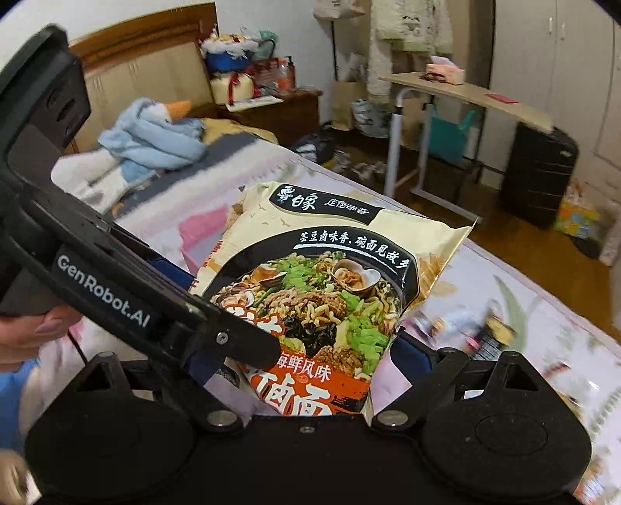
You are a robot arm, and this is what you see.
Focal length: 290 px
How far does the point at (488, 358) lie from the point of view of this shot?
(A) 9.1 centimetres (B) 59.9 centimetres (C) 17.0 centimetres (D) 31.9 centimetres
(D)
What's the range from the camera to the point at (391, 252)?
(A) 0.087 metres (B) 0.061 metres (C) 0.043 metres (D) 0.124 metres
(D)
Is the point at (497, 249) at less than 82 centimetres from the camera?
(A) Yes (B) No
(B)
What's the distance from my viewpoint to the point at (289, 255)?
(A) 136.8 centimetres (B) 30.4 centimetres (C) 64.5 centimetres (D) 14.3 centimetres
(D)
